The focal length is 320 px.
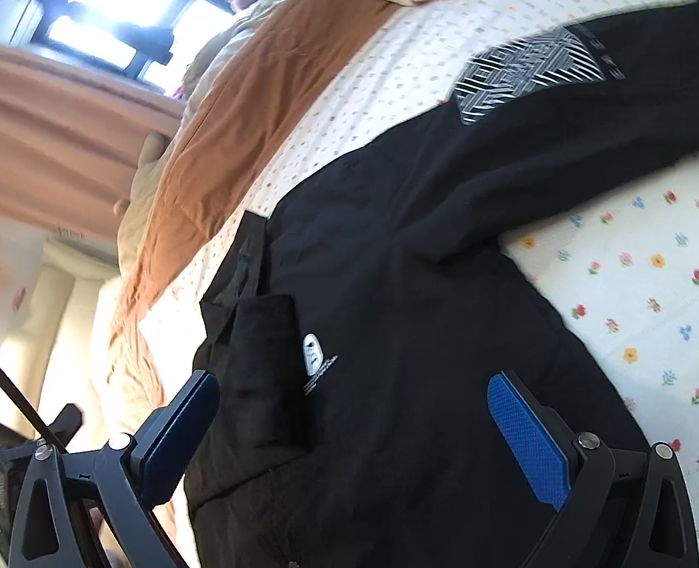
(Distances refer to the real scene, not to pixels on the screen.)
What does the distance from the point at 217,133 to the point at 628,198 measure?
2.124 ft

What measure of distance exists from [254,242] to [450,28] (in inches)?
15.47

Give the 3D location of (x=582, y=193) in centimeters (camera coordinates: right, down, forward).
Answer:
(13.6, -5.4, 15.3)

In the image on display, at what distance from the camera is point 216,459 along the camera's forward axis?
352mm

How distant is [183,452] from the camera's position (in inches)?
3.18

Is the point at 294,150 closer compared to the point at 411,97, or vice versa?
the point at 411,97

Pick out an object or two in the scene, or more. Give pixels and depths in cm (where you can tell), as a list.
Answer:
- printed sleeve (529, 69)
- small white chest logo (313, 348): 29.0 cm

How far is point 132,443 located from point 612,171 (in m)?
0.25

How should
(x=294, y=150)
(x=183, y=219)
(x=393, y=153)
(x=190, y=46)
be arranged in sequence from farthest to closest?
(x=190, y=46), (x=183, y=219), (x=294, y=150), (x=393, y=153)

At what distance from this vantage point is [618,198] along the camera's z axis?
138 mm

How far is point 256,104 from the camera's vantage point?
1.760 feet

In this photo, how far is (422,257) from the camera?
0.732 feet

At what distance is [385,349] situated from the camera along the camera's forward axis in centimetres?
22.4

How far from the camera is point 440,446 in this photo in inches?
6.55

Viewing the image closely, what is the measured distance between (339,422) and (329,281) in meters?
0.13

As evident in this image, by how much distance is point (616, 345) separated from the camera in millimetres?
119

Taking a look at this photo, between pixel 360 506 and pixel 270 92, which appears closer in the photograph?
pixel 360 506

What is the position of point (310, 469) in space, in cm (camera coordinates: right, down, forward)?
(-3.3, 15.4, 24.1)
